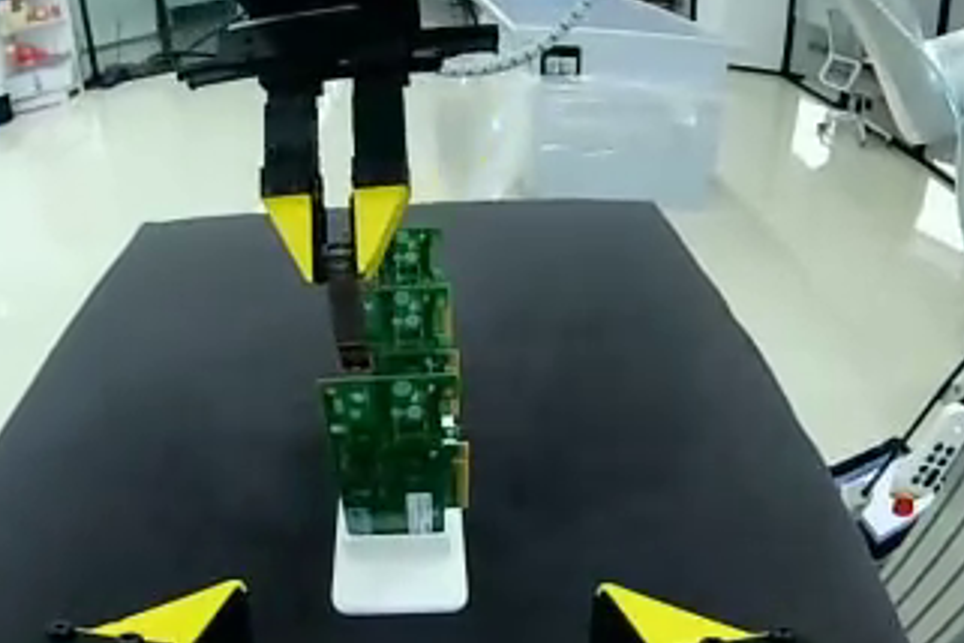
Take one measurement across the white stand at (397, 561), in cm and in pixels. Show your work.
Physical size ≈ 7.9 cm
Edges: (334, 561), (463, 561)
Apparent size = 463 - 334 = 129 px
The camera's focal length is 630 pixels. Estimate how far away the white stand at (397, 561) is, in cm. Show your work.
Distance = focal length · physical size / apparent size = 630 · 7.9 / 129 = 38.6 cm
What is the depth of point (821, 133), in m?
3.734
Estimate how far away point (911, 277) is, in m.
2.145
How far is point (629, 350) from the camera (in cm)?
54.8
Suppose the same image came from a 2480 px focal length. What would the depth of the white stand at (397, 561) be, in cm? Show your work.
Distance = focal length · physical size / apparent size = 2480 · 7.9 / 129 = 151.9 cm
